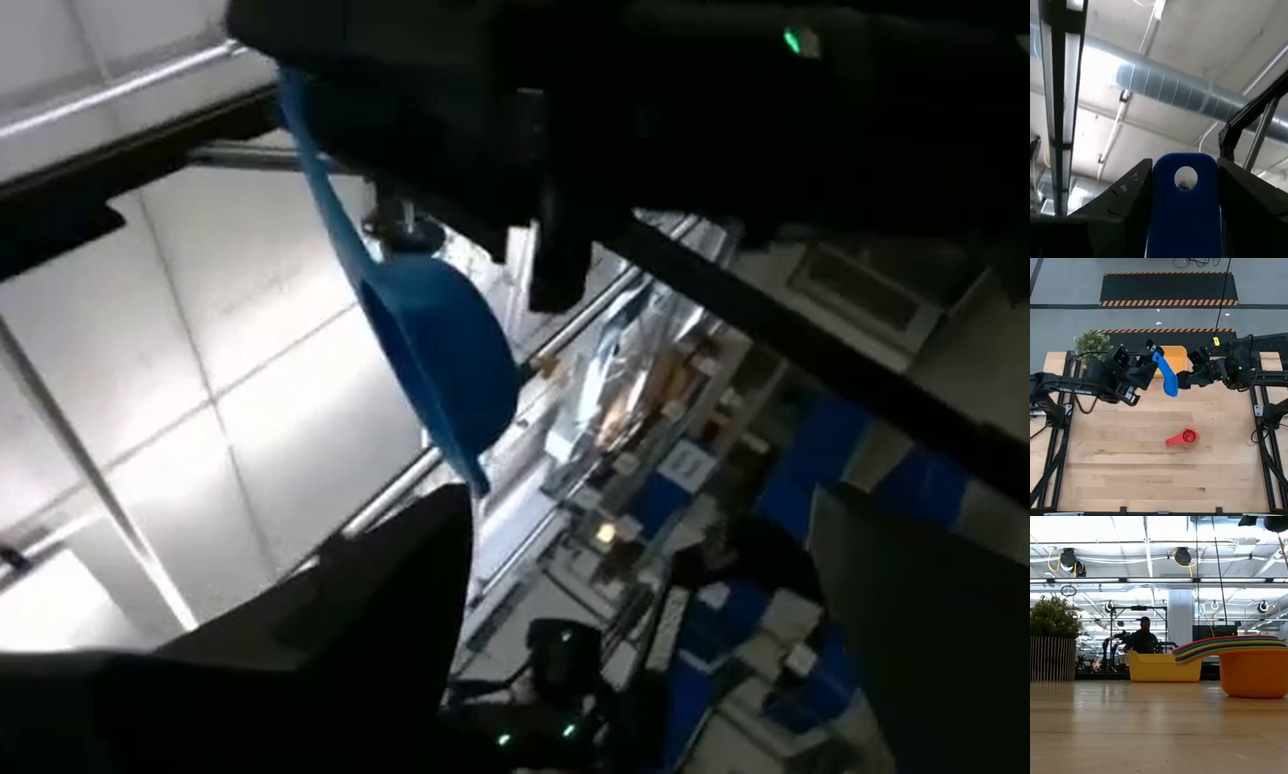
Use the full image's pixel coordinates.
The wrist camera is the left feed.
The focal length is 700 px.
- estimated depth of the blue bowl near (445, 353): 148 millimetres
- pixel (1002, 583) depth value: 66 millimetres
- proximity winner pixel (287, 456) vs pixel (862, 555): Pixel (862, 555)
